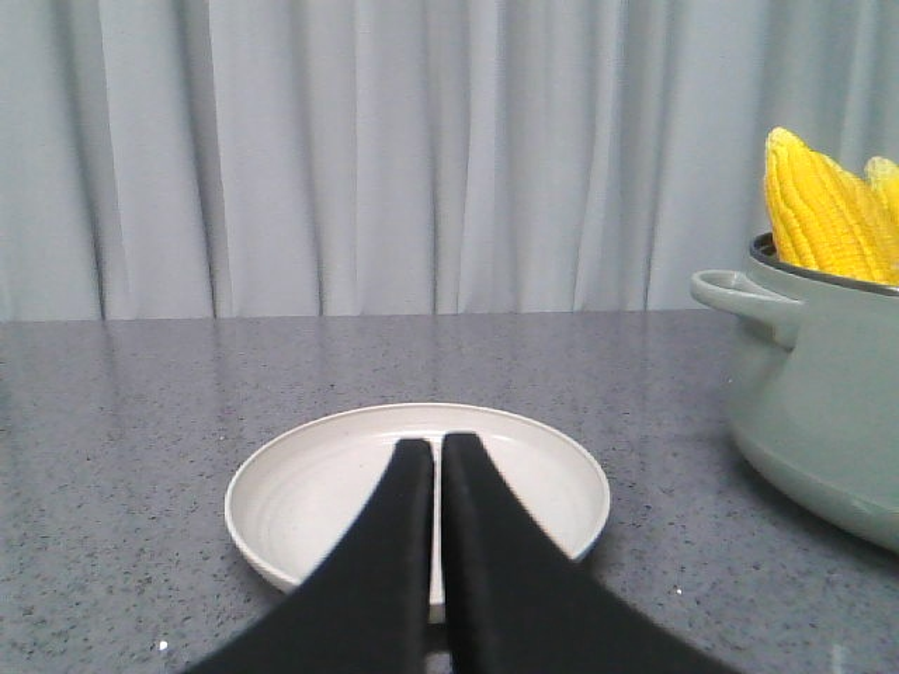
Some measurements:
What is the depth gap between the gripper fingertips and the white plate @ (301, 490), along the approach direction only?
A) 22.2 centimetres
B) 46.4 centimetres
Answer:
A
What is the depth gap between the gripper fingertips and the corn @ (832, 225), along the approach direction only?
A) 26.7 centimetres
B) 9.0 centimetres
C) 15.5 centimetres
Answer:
A
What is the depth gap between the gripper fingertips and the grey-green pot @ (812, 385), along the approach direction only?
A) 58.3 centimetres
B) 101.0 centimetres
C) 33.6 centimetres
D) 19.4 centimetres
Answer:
D
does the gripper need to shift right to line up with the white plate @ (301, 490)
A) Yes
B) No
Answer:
B
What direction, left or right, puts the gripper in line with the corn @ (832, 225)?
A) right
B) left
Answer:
A
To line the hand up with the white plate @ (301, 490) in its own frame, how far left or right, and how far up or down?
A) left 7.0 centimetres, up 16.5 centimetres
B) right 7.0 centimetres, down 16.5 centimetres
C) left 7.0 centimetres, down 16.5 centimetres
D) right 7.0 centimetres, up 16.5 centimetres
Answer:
C
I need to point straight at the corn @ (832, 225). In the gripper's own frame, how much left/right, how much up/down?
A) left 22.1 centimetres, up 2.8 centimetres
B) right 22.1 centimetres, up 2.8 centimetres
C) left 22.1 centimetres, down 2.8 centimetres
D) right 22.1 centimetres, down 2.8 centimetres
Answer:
D
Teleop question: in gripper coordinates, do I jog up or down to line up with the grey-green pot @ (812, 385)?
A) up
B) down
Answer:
B
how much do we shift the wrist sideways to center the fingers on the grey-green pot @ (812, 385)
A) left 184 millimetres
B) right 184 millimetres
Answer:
B
